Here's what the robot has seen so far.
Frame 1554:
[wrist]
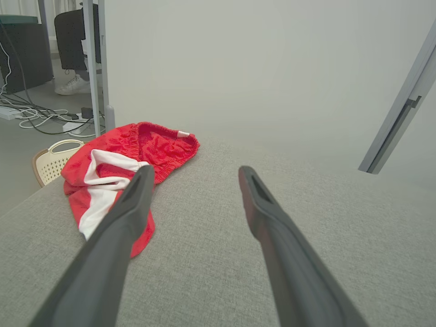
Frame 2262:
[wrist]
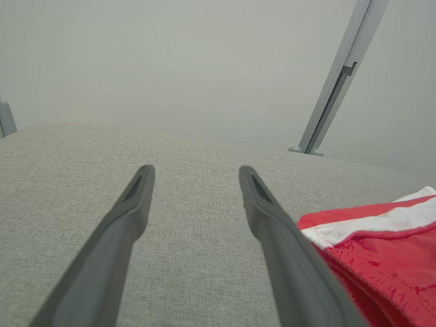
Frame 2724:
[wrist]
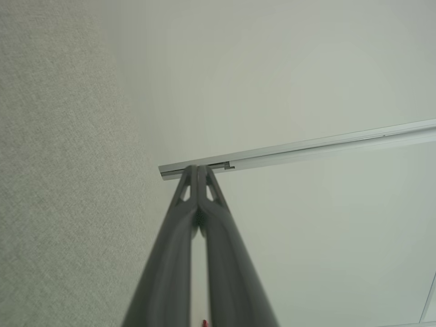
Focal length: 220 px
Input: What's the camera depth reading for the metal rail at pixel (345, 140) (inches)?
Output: 28 in.
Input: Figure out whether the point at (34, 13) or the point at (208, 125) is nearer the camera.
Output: The point at (34, 13).
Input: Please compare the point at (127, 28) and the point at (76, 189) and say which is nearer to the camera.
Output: The point at (76, 189).
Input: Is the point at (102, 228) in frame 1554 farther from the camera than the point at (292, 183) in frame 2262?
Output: Nope.
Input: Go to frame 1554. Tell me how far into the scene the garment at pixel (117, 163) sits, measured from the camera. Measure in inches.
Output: 10 in.
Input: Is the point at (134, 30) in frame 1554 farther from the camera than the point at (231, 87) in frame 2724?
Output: Yep.
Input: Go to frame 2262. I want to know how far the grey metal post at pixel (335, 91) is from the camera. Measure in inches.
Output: 25 in.
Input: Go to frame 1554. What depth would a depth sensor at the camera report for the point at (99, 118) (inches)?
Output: 45 in.
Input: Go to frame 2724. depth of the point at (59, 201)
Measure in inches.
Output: 7 in.
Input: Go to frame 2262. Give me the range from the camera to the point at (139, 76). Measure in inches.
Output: 24 in.
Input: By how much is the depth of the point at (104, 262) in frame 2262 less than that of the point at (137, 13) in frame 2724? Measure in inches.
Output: 19 in.
